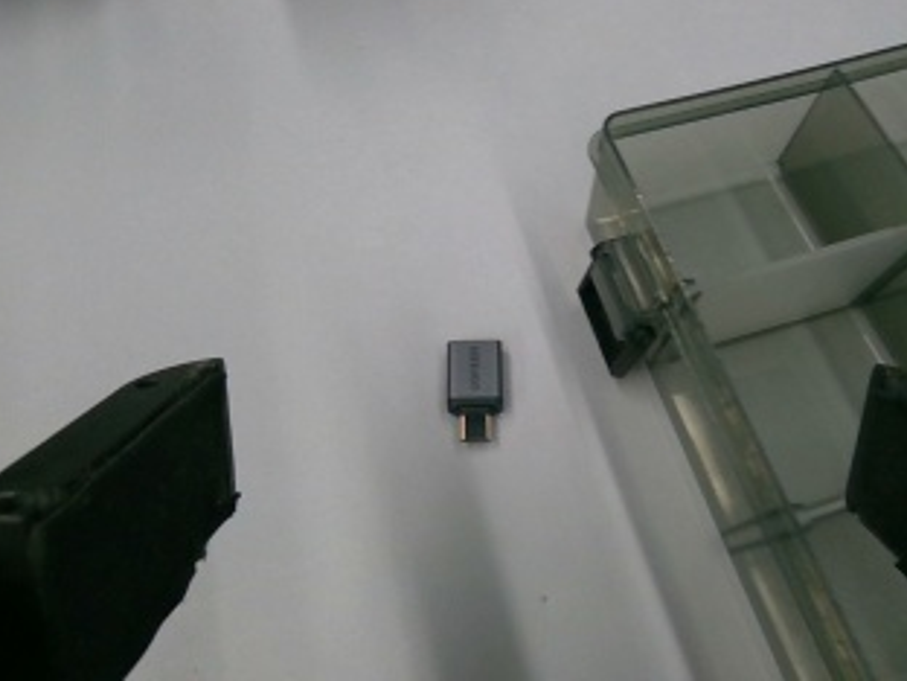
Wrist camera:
What is the depth value of the small adapter in mm? Format: JSON Answer: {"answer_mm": 164}
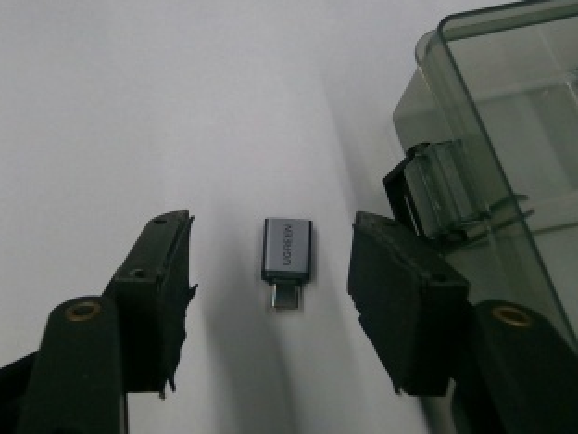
What is the depth value of the small adapter in mm? Format: JSON Answer: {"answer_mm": 120}
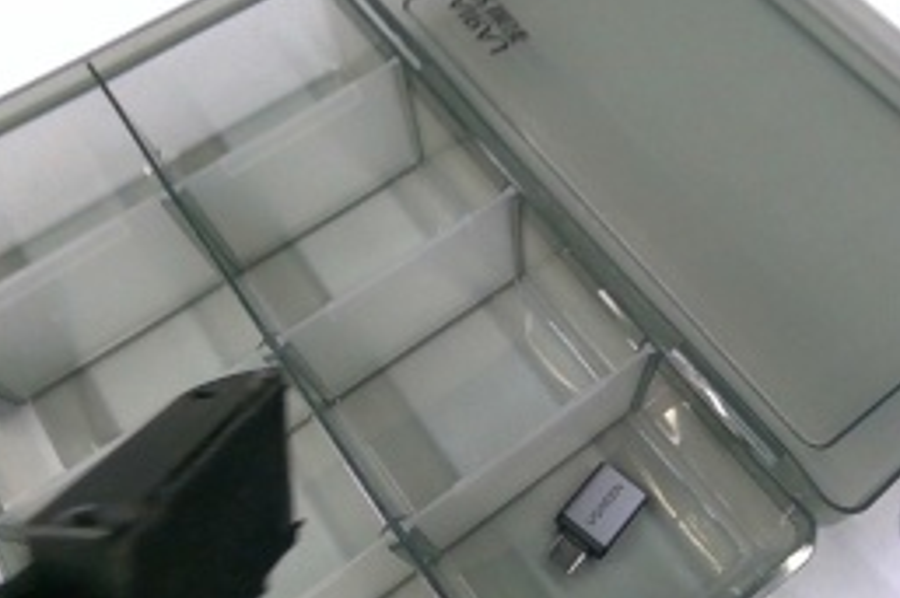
What is the depth value of the small adapter in mm? Format: JSON Answer: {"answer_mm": 177}
